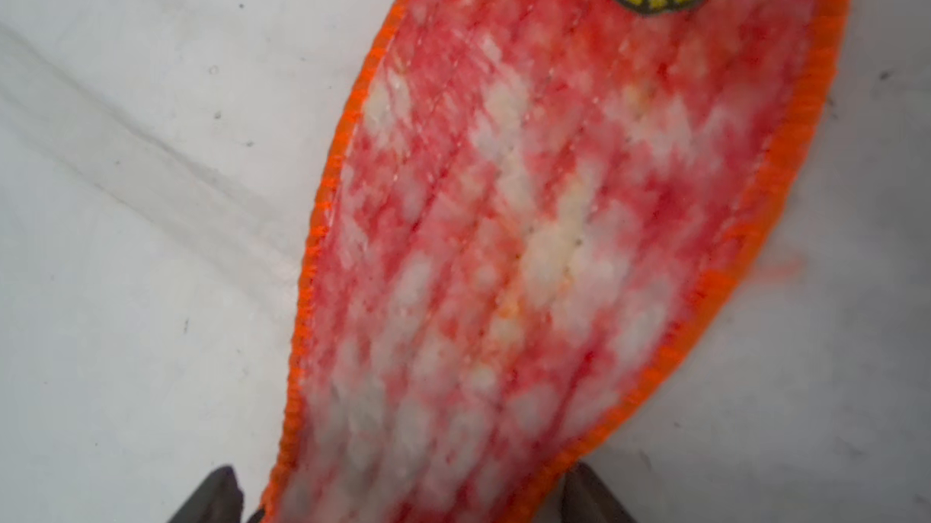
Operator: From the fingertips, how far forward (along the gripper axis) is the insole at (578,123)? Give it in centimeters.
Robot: around 2.2 centimeters
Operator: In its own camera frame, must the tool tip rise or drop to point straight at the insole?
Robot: up
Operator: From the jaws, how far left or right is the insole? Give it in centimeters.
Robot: right 3.0 centimeters
